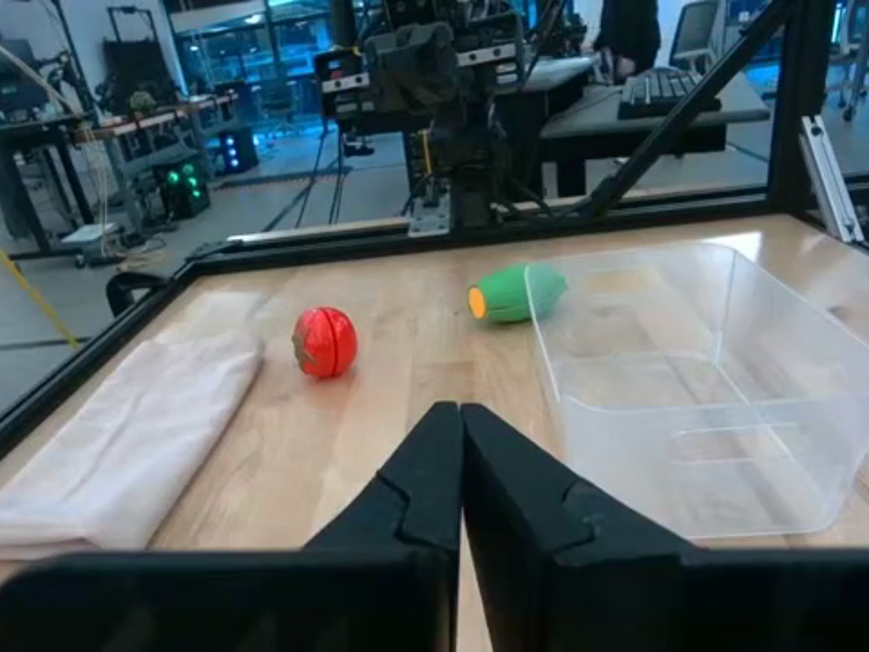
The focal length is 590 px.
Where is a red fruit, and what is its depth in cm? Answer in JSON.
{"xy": [323, 334], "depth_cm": 44.4}
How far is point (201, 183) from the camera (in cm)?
478.7
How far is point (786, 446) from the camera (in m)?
0.245
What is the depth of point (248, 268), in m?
0.743
